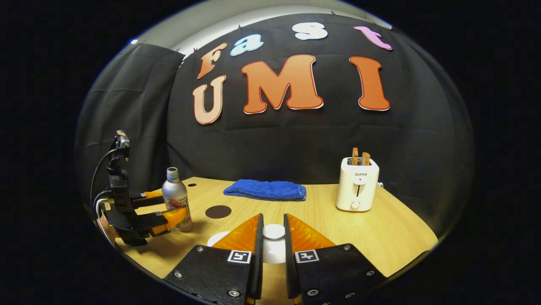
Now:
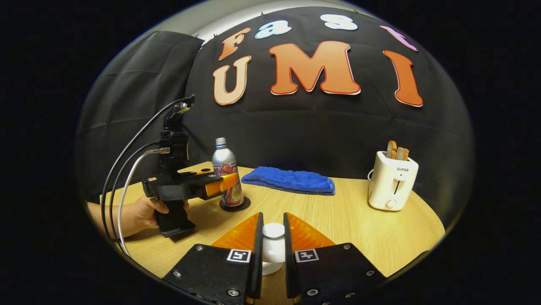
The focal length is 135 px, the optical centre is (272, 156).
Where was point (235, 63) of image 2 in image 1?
[212, 83]
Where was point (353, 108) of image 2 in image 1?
[318, 120]
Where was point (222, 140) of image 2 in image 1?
moved
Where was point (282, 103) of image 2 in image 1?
[255, 121]
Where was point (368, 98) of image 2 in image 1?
[331, 110]
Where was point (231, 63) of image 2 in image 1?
[209, 82]
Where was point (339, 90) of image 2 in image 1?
[303, 105]
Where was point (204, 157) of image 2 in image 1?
[189, 173]
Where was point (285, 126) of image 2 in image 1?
[258, 141]
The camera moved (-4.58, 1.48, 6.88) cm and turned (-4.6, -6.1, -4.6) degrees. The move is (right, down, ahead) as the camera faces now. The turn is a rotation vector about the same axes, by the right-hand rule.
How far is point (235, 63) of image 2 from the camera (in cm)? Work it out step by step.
Match in image 1: (212, 83)
Lens distortion: too large to triangulate
Depth ≈ 57.8 cm
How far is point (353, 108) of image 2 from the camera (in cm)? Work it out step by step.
Match in image 1: (318, 120)
Lens distortion: too large to triangulate
Depth ≈ 39.2 cm
